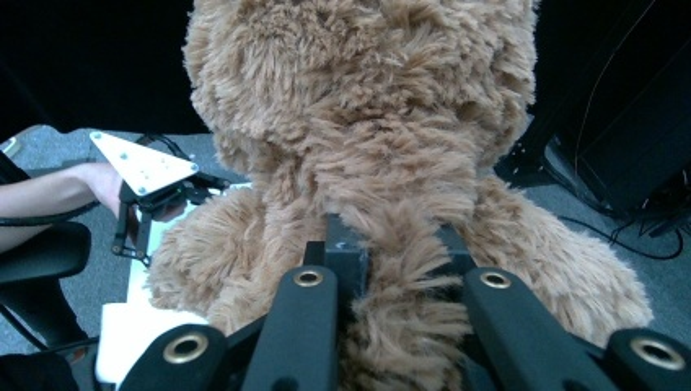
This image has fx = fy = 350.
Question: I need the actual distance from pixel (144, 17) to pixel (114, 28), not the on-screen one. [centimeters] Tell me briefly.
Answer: Roughly 10 cm in a straight line.

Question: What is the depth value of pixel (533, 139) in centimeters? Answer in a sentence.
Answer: It's 157 cm away.

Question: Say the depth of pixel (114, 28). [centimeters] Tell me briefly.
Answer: Roughly 105 cm.

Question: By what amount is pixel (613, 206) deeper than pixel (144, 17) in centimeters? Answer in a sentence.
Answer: My estimate is 49 cm.

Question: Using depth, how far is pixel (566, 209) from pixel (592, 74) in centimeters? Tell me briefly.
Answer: Just about 59 cm.

